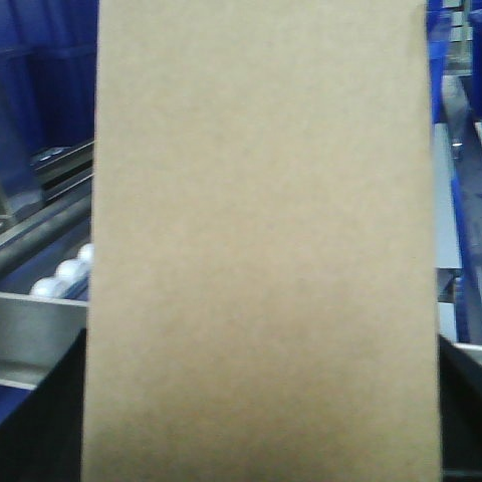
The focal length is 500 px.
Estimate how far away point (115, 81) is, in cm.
8.7
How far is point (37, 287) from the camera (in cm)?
41.7
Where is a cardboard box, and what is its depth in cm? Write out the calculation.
Position in the image: (261, 241)
Edge pixels: (93, 240), (433, 240)
Apparent span = 433 - 93 = 340 px
Actual span ≈ 5.7 cm
Depth = focal length × actual span / apparent span = 500 × 5.7 / 340 = 8.4 cm
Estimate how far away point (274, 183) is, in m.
0.08
